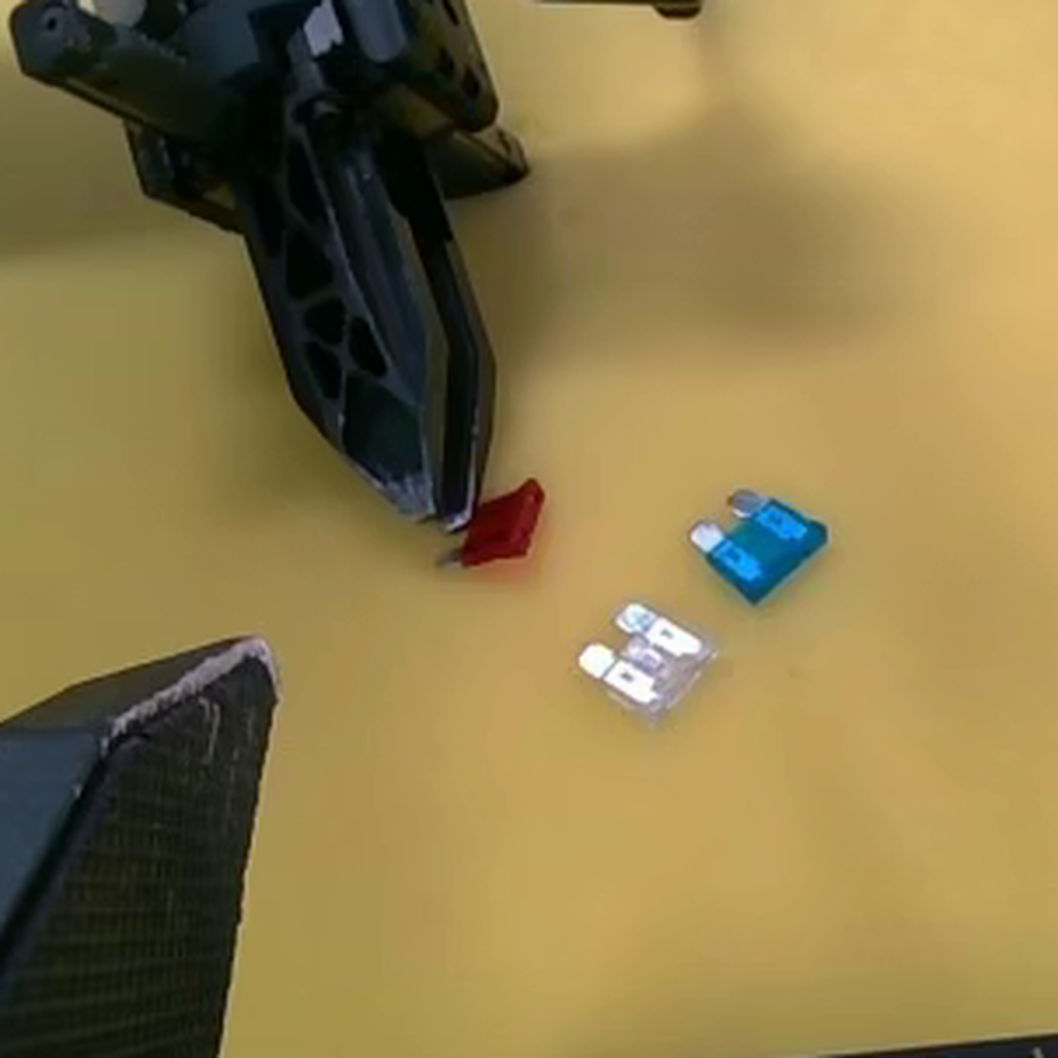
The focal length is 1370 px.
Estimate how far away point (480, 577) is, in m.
0.239
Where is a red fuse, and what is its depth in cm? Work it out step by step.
Location: (501, 529)
Edge pixels: (444, 558), (544, 508)
Span in pixels = √((544 - 444)² + (558 - 508)²) = 112 px
Actual span ≈ 2.0 cm
Distance from the camera = focal length × actual span / span in pixels = 1370 × 2.0 / 112 = 24.5 cm
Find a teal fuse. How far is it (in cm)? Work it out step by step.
Location: (773, 539)
Edge pixels: (721, 571), (792, 508)
Span in pixels = √((792 - 721)² + (571 - 508)²) = 95 px
Actual span ≈ 1.7 cm
Distance from the camera = focal length × actual span / span in pixels = 1370 × 1.7 / 95 = 24.5 cm
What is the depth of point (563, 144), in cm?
29.8
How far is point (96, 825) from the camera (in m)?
0.069
